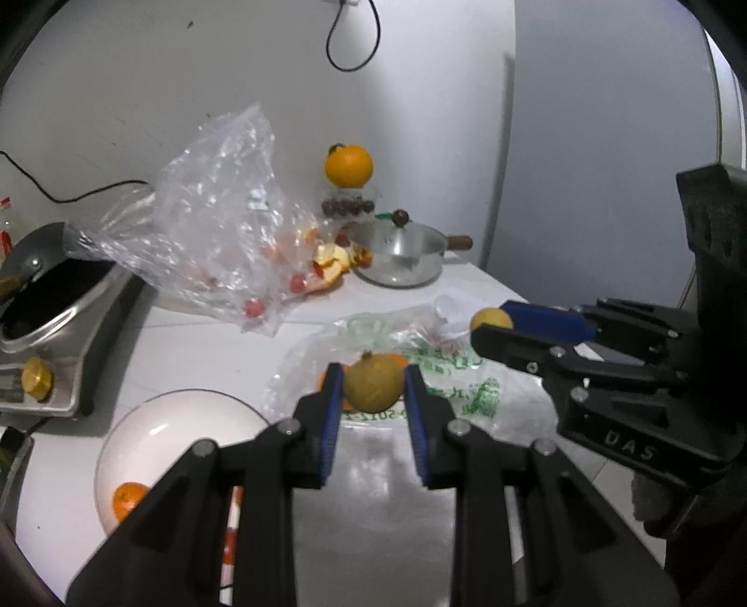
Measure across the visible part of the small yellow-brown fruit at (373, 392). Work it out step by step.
Real size ≈ 2.6 cm
Opposite edges: (371, 414), (377, 353)
Size in the image = √((377 - 371)² + (414 - 353)²) = 61 px
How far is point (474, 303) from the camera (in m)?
0.304
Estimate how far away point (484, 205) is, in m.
0.854
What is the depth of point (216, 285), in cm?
33.2
